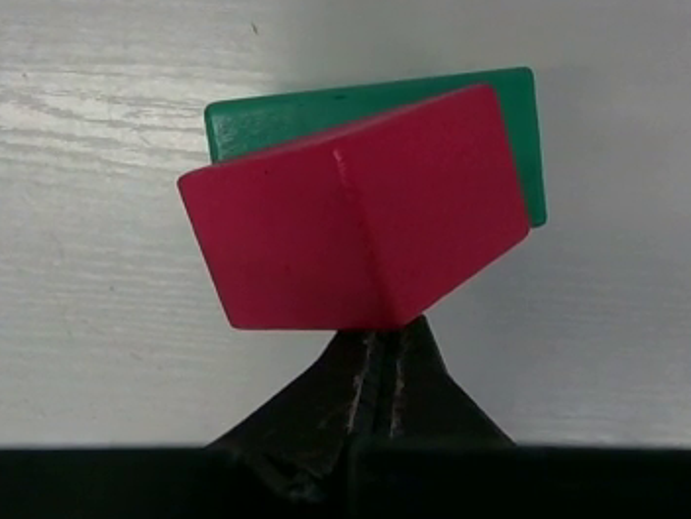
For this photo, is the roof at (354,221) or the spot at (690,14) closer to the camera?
roof at (354,221)

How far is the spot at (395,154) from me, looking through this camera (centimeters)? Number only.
11.7

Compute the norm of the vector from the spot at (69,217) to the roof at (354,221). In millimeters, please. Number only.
126

